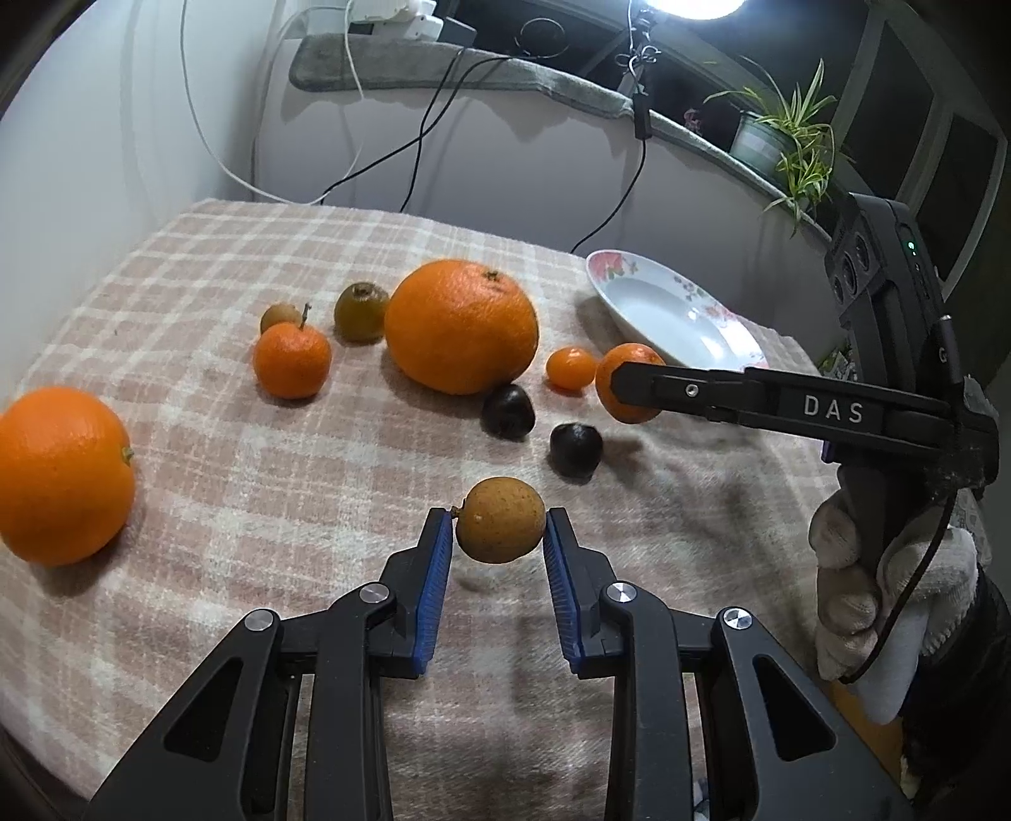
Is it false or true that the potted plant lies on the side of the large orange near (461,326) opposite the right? False
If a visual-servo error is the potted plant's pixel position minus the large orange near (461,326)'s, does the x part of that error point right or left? Right
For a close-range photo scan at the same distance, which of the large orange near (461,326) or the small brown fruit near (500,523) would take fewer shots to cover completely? The small brown fruit
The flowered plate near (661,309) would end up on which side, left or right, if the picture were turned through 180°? Left
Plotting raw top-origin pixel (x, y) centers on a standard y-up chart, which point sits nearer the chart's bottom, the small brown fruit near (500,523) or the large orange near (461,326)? The large orange
